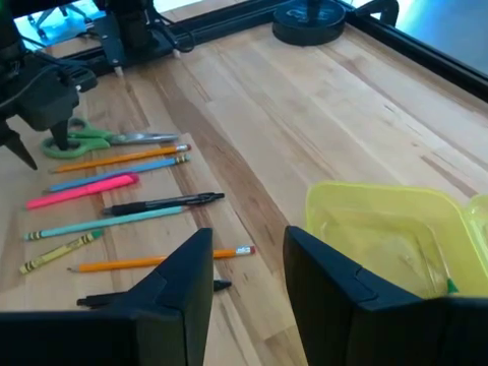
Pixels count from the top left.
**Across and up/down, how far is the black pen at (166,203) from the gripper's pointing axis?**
6.6 cm to the left / 9.3 cm down

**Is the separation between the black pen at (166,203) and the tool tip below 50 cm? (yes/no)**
yes

